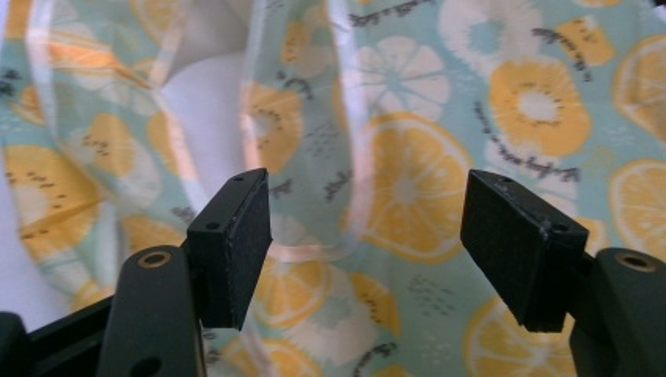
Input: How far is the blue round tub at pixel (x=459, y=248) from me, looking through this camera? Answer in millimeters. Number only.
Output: Blue round tub not found.
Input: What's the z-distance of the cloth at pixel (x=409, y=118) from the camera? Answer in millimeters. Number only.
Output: 120
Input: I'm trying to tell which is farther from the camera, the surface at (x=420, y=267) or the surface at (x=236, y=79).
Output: surface at (x=236, y=79)
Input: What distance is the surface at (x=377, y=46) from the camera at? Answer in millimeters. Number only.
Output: 131
